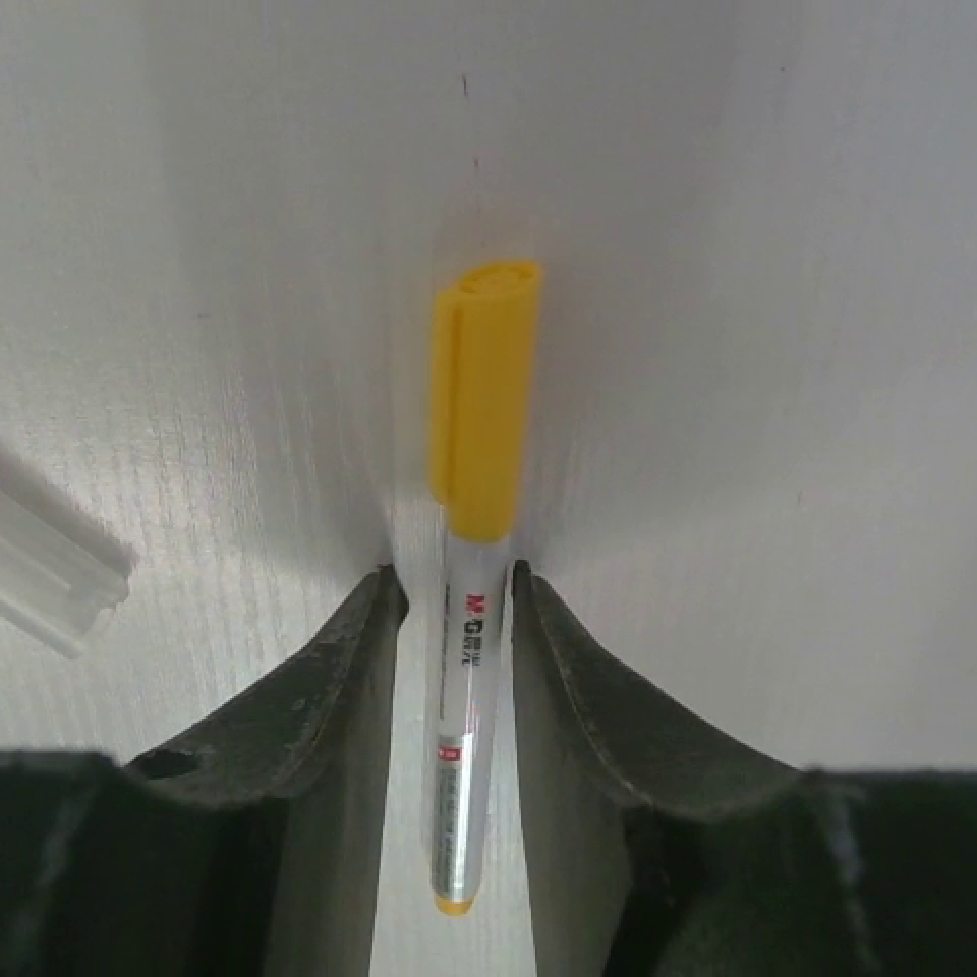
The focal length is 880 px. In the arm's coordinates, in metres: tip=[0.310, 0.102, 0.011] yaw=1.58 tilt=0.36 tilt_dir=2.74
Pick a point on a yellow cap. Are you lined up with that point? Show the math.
Yellow cap: pixel (489, 306)
Going straight down, the gripper lands at: (453, 588)
Offset right in the image: about 0.005 m
Offset up in the image: about 0.050 m
Image right, in the arm's axes = (cos(yaw), sin(yaw)) = (cos(1.58), sin(1.58)) = (-0.009, 1.000)
Image up, in the arm's axes = (-sin(yaw), cos(yaw)) = (-1.000, -0.009)
Move = offset right * image right + offset up * image up = 0.005 * (-0.009, 1.000) + 0.050 * (-1.000, -0.009) = (-0.050, 0.005) m
Goal = tip + move = (0.310, 0.102) + (-0.050, 0.005) = (0.260, 0.107) m
Length of the move = sqrt((-0.050)^2 + 0.005^2) = 0.050 m
Lined up (within 0.02 m)? 0.050 >= 0.02, so no
